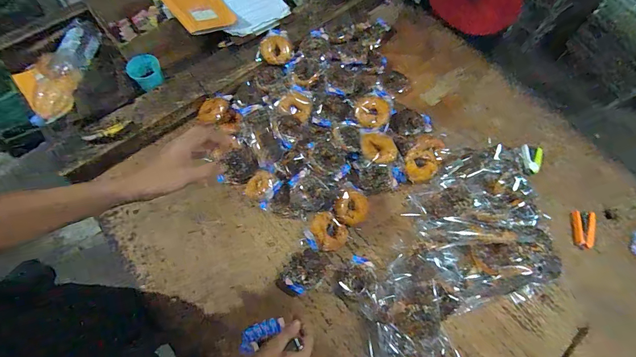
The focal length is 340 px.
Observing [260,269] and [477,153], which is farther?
[477,153]

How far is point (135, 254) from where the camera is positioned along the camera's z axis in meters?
0.82

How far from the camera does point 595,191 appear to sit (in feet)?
3.07

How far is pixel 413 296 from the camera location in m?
0.74

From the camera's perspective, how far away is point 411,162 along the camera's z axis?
0.92 m

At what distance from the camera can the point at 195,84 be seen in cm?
98.3

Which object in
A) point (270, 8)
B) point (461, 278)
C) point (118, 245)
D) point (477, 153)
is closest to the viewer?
point (461, 278)

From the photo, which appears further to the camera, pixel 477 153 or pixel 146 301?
pixel 477 153

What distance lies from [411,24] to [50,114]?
116.3 cm

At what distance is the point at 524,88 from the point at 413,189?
506 mm

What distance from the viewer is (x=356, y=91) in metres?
1.00

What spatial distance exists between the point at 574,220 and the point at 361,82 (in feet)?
2.19

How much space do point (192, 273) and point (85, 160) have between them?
41.2 cm

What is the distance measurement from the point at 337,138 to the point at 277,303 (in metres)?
0.44

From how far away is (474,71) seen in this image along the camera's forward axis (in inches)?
43.03

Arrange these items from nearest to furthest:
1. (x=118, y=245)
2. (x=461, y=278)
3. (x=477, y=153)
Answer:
1. (x=461, y=278)
2. (x=118, y=245)
3. (x=477, y=153)

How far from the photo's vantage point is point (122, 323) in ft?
2.47

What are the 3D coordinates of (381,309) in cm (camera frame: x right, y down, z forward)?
(14.5, 29.7, 77.3)

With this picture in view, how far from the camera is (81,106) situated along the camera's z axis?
0.97 meters

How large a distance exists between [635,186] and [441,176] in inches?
22.13

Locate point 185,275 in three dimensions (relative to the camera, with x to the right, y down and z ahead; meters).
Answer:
(-0.316, 0.232, 0.811)

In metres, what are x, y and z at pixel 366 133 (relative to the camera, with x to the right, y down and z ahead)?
(0.126, -0.118, 0.892)

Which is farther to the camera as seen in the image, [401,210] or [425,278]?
[401,210]
